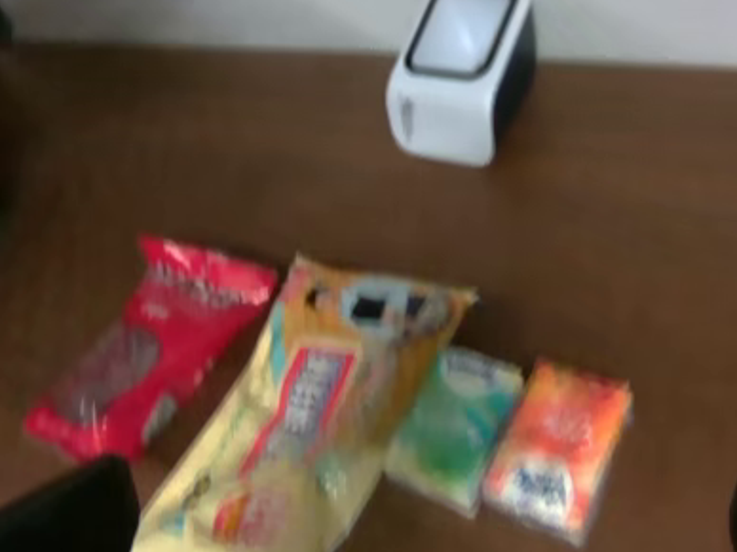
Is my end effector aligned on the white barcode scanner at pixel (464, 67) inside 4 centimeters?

yes

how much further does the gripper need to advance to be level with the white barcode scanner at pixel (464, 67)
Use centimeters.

39.6 centimeters

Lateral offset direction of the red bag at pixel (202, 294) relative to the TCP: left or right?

left

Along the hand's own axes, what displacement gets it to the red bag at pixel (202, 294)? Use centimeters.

left by 15.7 centimeters, down by 12.2 centimeters, forward by 29.5 centimeters

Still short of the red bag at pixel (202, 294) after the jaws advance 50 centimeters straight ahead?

no

